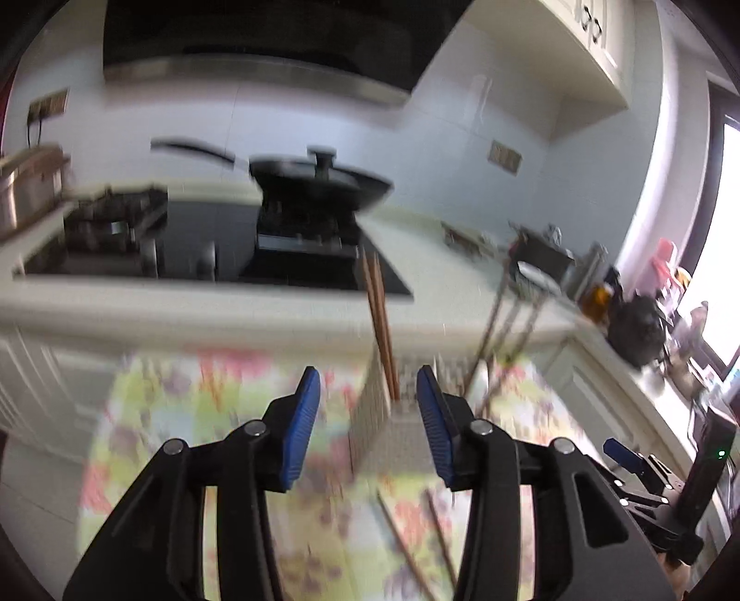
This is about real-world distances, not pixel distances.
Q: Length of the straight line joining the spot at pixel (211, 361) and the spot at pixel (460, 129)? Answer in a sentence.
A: The 3D distance between the spot at pixel (211, 361) and the spot at pixel (460, 129) comes to 39.7 in.
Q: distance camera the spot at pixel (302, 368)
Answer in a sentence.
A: The estimated depth of the spot at pixel (302, 368) from the camera is 16.4 in.
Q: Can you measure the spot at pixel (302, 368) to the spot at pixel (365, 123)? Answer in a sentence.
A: The real-world distance between the spot at pixel (302, 368) and the spot at pixel (365, 123) is approximately 29.0 in.
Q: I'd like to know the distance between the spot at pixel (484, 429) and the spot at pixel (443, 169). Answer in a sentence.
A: Between the spot at pixel (484, 429) and the spot at pixel (443, 169), the distance is 39.7 in.
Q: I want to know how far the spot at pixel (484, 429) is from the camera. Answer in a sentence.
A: The spot at pixel (484, 429) is at a depth of 3.0 in.
